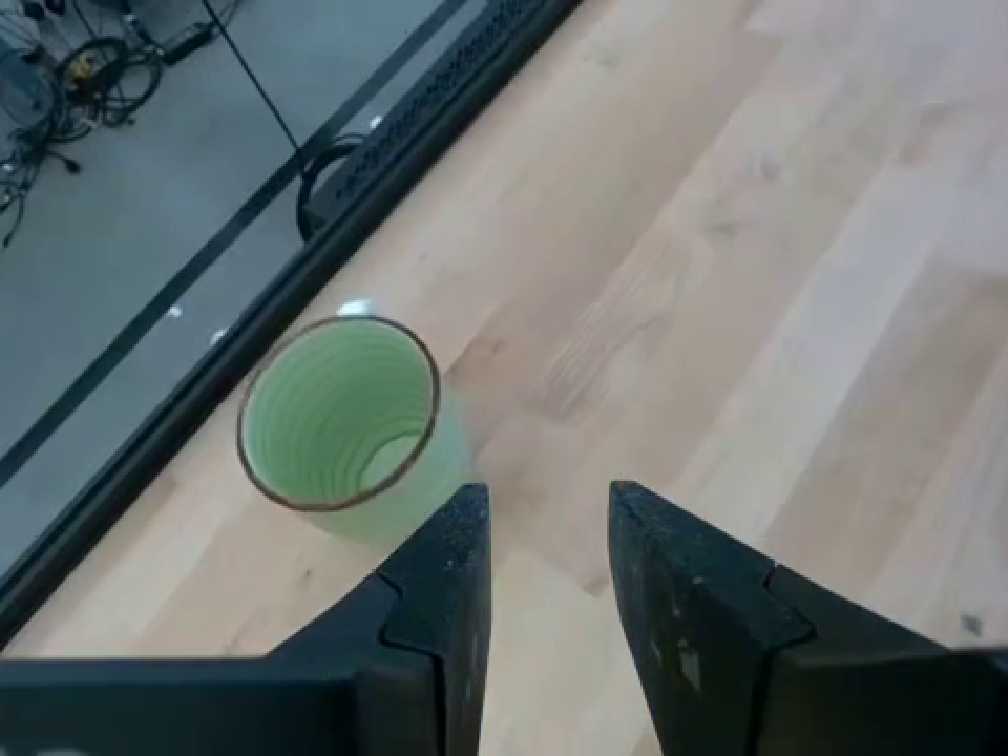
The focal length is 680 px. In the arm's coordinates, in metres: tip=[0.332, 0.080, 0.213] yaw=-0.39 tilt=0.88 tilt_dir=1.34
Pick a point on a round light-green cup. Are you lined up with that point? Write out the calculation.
Round light-green cup: at (341, 416)
Spot straight below the gripper: (600, 671)
Error right in the image ~ -0.113 m
Error up in the image ~ 0.111 m
Image right, in the arm's axes = (cos(yaw), sin(yaw)) = (cos(-0.39), sin(-0.39)) = (0.925, -0.380)
Image up, in the arm's axes = (-sin(yaw), cos(yaw)) = (0.380, 0.925)
Move = error right * image right + error up * image up = -0.113 * (0.925, -0.380) + 0.111 * (0.380, 0.925) = (-0.062, 0.146) m
New position = tip + move = (0.332, 0.080) + (-0.062, 0.146) = (0.270, 0.226) m
Distance to move = sqrt((-0.062)**2 + 0.146**2) = 0.159 m
Lined up (within 0.02 m)? 0.159 >= 0.02, so no
